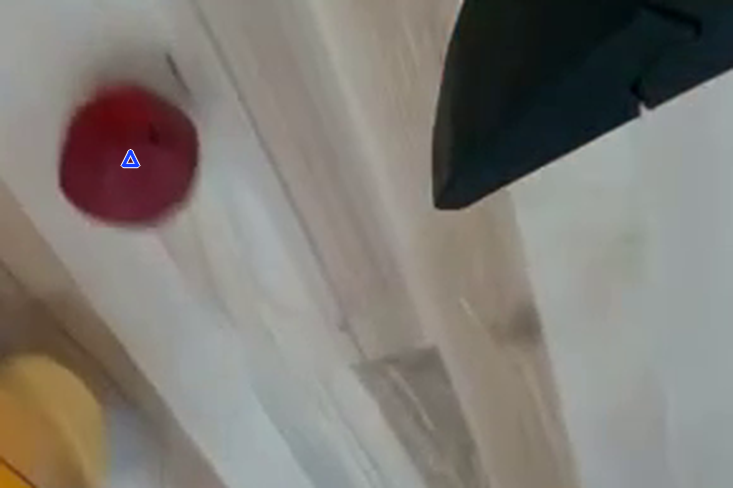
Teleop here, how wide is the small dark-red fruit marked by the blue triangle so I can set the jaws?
4.4 cm
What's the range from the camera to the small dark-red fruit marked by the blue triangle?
25.5 cm
